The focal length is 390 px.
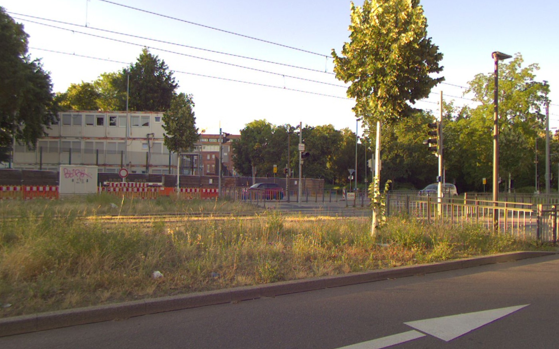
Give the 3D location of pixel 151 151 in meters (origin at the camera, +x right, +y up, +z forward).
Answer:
(-13.99, 2.43, 41.88)

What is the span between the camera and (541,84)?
2505 inches

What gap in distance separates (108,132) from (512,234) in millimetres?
40202

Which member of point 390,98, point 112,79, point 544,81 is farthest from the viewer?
point 544,81

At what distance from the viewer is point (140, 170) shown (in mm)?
34581

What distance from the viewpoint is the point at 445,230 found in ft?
28.5

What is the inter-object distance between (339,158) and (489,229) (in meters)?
70.4

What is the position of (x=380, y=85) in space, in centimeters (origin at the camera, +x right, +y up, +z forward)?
(216, 184, 863)

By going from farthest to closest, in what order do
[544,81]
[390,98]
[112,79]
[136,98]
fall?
1. [544,81]
2. [112,79]
3. [136,98]
4. [390,98]

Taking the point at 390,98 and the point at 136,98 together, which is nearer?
the point at 390,98

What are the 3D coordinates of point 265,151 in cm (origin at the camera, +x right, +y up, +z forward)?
(-265, 407, 7352)

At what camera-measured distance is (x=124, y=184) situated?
97.4 ft

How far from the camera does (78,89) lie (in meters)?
61.0

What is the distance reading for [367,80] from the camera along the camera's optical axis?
8.89 meters

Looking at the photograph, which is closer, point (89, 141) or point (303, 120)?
point (89, 141)

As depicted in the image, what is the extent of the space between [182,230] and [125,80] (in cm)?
4852

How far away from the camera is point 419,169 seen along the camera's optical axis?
217 feet

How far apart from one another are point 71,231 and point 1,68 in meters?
35.5

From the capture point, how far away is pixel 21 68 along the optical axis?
104ft

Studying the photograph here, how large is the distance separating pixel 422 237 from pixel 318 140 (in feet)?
145

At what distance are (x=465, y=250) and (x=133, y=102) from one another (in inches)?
1984

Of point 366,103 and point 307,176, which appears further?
point 307,176

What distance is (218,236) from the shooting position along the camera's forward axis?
326 inches
